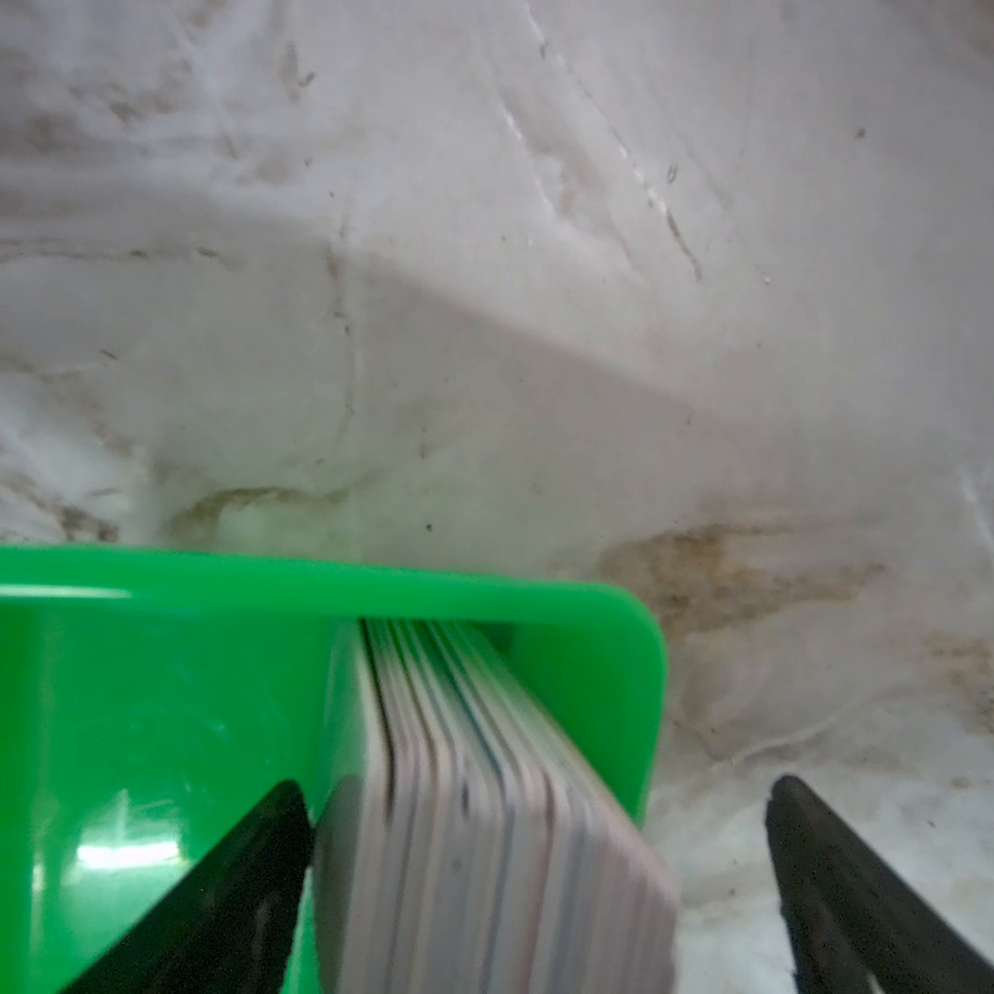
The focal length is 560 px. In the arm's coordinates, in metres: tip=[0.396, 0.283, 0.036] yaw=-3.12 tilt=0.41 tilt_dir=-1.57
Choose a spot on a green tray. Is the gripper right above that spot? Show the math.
Green tray: pixel (32, 719)
Going straight down, the gripper lands at: (535, 755)
Offset right in the picture ≈ -0.095 m
Offset up in the picture ≈ 0.011 m
Picture right, in the arm's axes = (cos(yaw), sin(yaw)) = (cos(-3.12), sin(-3.12)) = (-1.000, -0.022)
Picture up, in the arm's axes = (-sin(yaw), cos(yaw)) = (0.022, -1.000)
Move = offset right * picture right + offset up * picture up = -0.095 * (-1.000, -0.022) + 0.011 * (0.022, -1.000) = (0.095, -0.009) m
New position = tip + move = (0.396, 0.283) + (0.095, -0.009) = (0.491, 0.274) m
Length of the move = sqrt(0.095^2 + (-0.009)^2) = 0.095 m
Lined up (within 0.02 m)? 0.095 >= 0.02, so no
